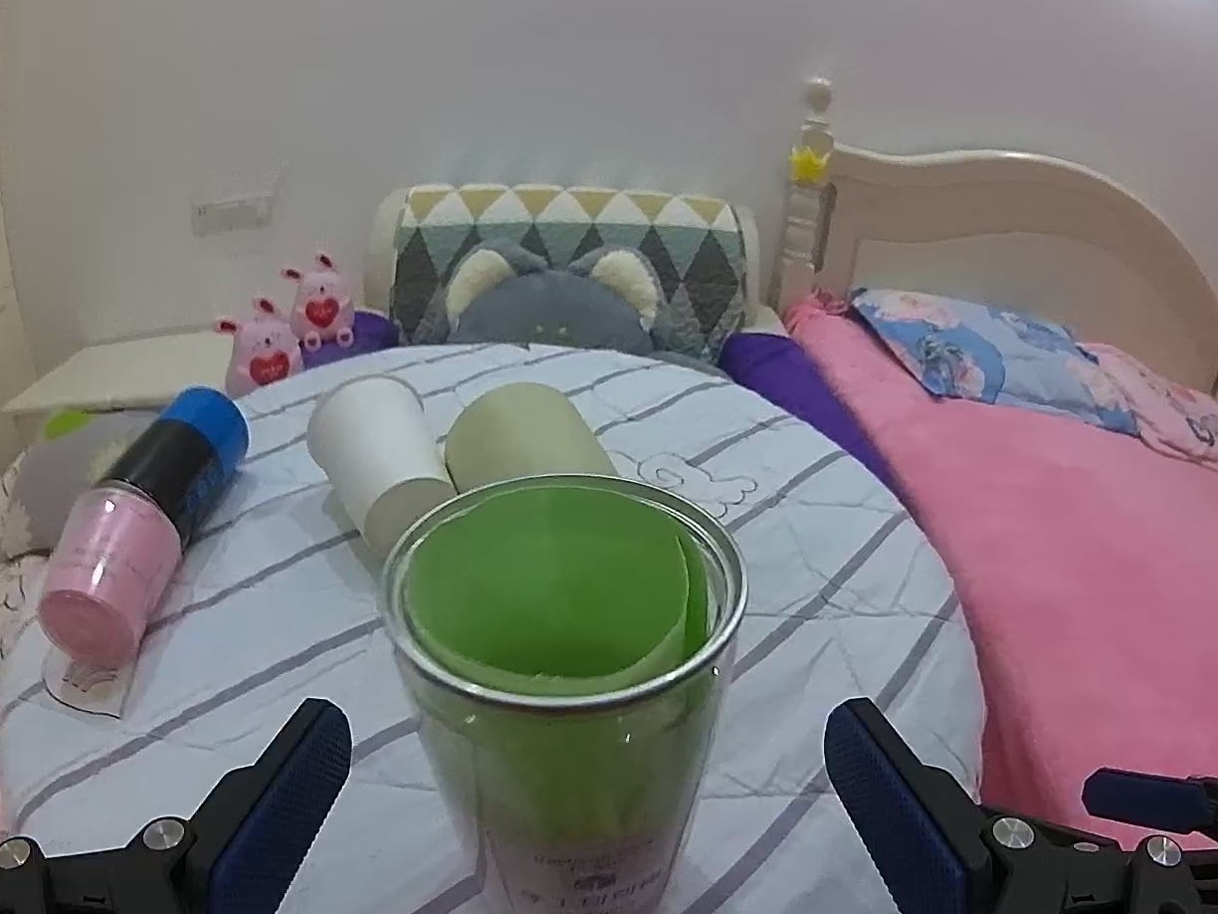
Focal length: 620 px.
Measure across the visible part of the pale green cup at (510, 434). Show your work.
Real size ≈ 7.4 cm
Endpoints: (444, 442), (588, 426)
Size in the image = √((588 − 444)² + (442 − 426)²) = 145 px
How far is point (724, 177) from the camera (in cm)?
110.7
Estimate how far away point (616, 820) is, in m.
0.11
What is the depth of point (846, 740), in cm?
10.1
